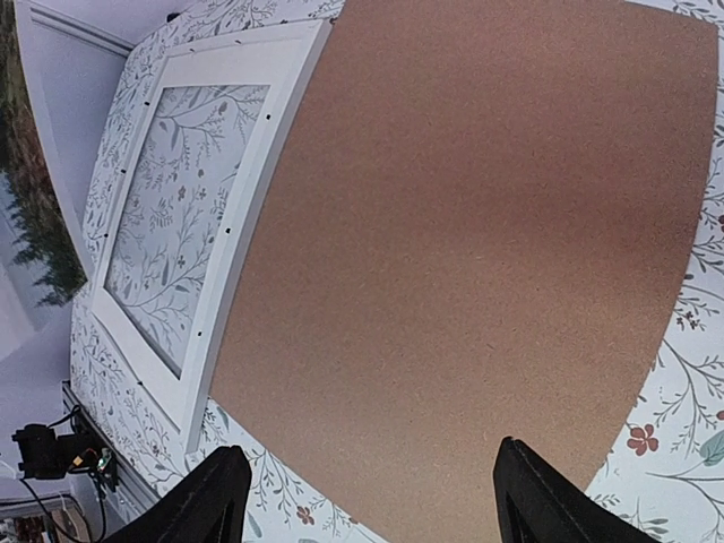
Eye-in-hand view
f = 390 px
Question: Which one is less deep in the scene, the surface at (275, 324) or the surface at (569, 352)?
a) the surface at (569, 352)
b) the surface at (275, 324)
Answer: a

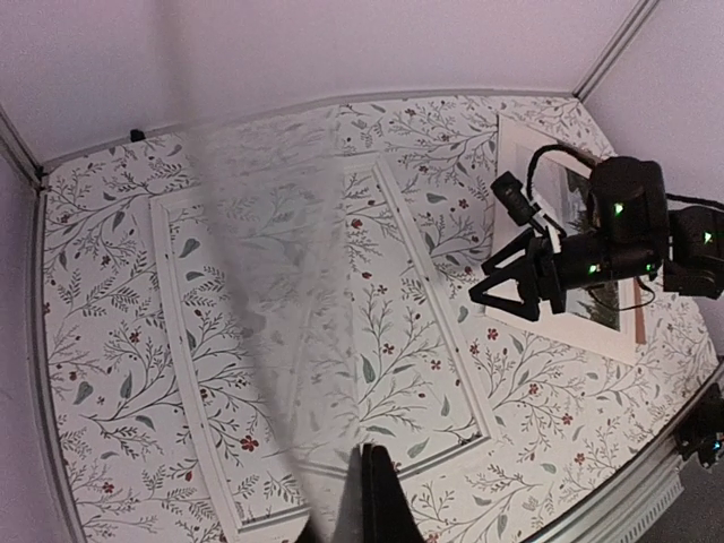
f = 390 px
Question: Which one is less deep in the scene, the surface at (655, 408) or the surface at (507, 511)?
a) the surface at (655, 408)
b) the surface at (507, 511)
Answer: b

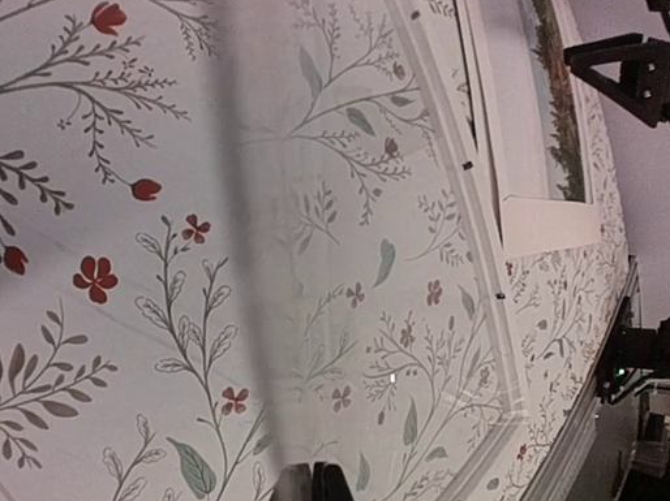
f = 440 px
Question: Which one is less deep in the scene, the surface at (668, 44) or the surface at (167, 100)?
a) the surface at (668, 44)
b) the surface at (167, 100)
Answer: b

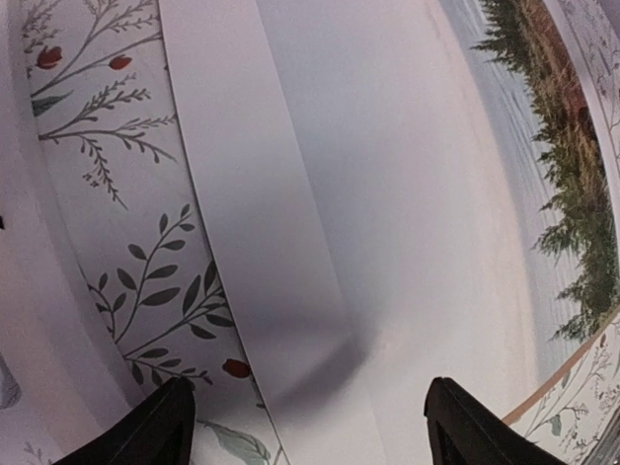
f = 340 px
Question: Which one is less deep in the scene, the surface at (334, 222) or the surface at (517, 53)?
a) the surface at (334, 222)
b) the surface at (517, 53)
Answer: a

